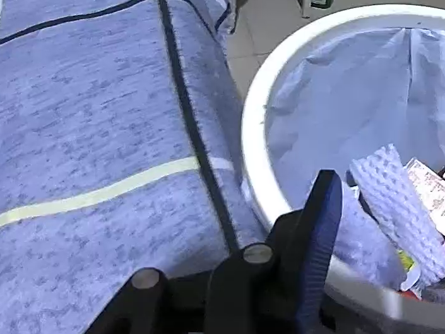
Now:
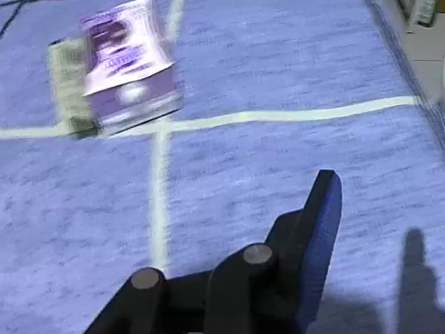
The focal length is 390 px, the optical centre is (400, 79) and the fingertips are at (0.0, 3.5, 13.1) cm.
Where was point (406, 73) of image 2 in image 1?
[189, 121]
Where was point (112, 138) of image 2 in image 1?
out of view
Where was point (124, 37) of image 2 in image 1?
out of view
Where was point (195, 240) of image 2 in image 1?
out of view
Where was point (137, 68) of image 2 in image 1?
out of view
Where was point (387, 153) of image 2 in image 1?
[152, 247]
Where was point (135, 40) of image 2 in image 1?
out of view
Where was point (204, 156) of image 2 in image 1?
out of view
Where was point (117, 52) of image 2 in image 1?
out of view
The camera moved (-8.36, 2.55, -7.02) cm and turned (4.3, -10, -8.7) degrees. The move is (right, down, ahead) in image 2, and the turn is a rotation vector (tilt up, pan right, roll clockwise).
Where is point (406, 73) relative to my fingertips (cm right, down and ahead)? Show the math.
Same point in image 1: (189, 121)
Lens distortion: too large to triangulate
Estimated depth ≈ 26.5 cm
Right of the camera = (x - centre x) · depth / focal length = (406 - 400) · 26.5 / 390 = 0.4 cm
Down from the camera = (y - centre y) · depth / focal length = (73 - 79) · 26.5 / 390 = -0.4 cm
Offset = (right, down, depth) - fingertips = (0.4, -0.4, 26.5) - (0.0, 3.5, 13.1) = (0.4, -3.9, 13.4) cm
Between the fingers? no
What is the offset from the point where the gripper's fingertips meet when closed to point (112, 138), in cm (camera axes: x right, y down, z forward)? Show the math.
Same point in image 1: out of view, so can't triangulate
Estimated depth ≈ 16.7 cm
Right of the camera ≈ -15.6 cm
Down from the camera ≈ 3.2 cm
Offset = (right, down, depth) - fingertips = (-15.6, 3.2, 16.7) - (0.0, 3.5, 13.1) = (-15.6, -0.3, 3.6) cm
Between the fingers? no
